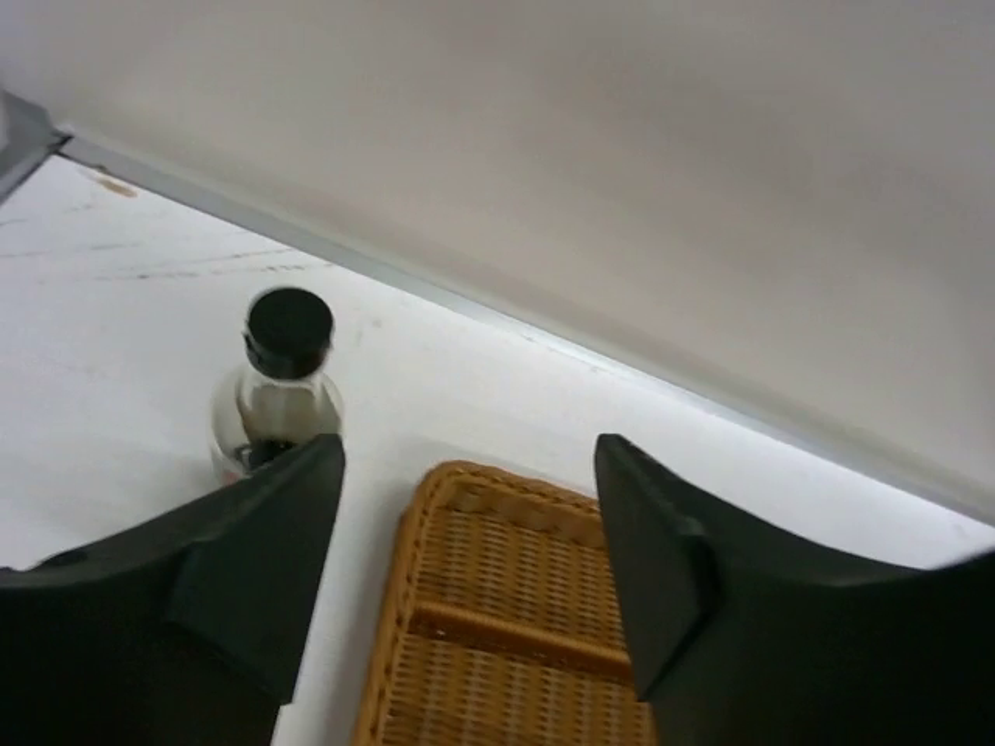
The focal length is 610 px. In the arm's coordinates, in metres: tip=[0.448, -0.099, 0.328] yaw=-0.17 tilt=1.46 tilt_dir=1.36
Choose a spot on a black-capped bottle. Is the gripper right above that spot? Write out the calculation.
Black-capped bottle: at (274, 403)
Spot straight below the gripper: (307, 645)
Offset right in the picture ≈ -0.048 m
Offset up in the picture ≈ 0.061 m
Picture right, in the arm's axes = (cos(yaw), sin(yaw)) = (cos(-0.17), sin(-0.17)) = (0.986, -0.169)
Picture up, in the arm's axes = (-sin(yaw), cos(yaw)) = (0.169, 0.986)
Move = offset right · picture right + offset up · picture up = -0.048 · (0.986, -0.169) + 0.061 · (0.169, 0.986) = (-0.037, 0.068) m
Target = tip + move = (0.448, -0.099) + (-0.037, 0.068) = (0.411, -0.031) m
Length of the move = √((-0.037)² + 0.068²) = 0.077 m
Lined up (within 0.02 m)? 0.077 ≥ 0.02, so no
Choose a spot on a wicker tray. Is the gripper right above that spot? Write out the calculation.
Wicker tray: at (499, 648)
Spot straight below the gripper: (307, 645)
Offset right in the picture ≈ 0.129 m
Offset up in the picture ≈ 0.004 m
Picture right, in the arm's axes = (cos(yaw), sin(yaw)) = (cos(-0.17), sin(-0.17)) = (0.986, -0.169)
Picture up, in the arm's axes = (-sin(yaw), cos(yaw)) = (0.169, 0.986)
Move = offset right · picture right + offset up · picture up = 0.129 · (0.986, -0.169) + 0.004 · (0.169, 0.986) = (0.128, -0.018) m
Target = tip + move = (0.448, -0.099) + (0.128, -0.018) = (0.576, -0.117) m
Length of the move = √(0.128² + (-0.018)²) = 0.129 m
Lined up (within 0.02 m)? 0.129 ≥ 0.02, so no
